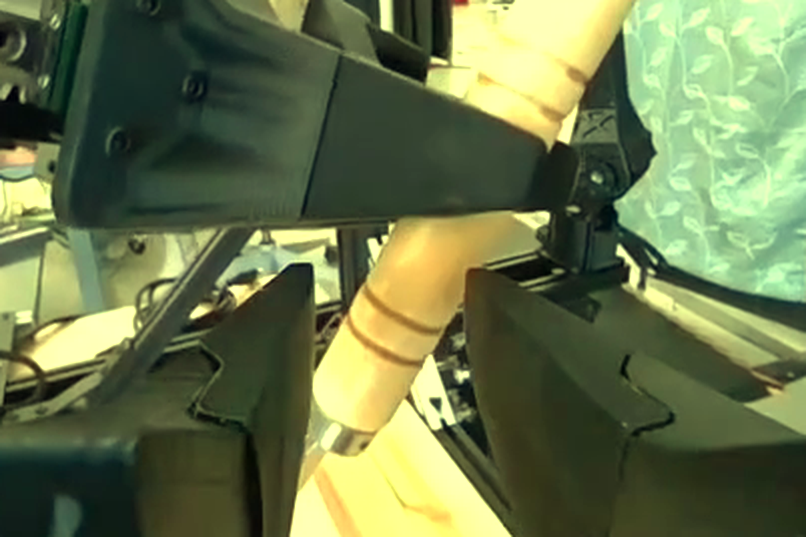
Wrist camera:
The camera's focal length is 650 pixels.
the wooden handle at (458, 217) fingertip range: 19 millimeters.
